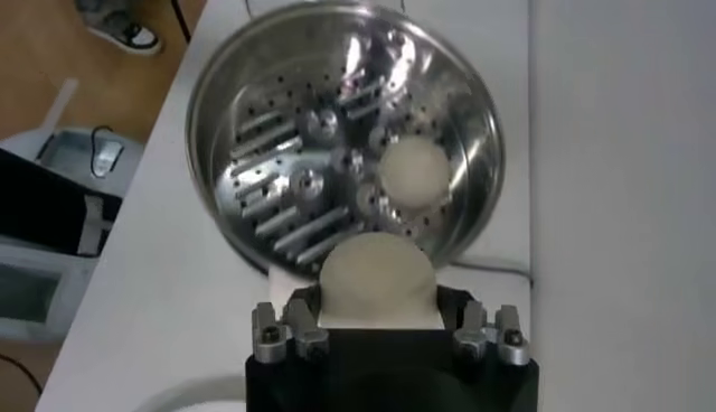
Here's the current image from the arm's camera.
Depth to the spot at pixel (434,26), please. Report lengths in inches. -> Around 26.8 in.
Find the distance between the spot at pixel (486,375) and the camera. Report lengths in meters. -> Close to 0.142 m.
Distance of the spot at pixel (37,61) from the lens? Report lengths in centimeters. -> The depth is 134.0 cm.
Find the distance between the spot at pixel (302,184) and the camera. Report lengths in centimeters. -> 38.8 cm, roughly.
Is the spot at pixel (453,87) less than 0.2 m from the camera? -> no
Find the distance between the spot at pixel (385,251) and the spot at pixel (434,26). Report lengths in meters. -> I get 0.592 m.
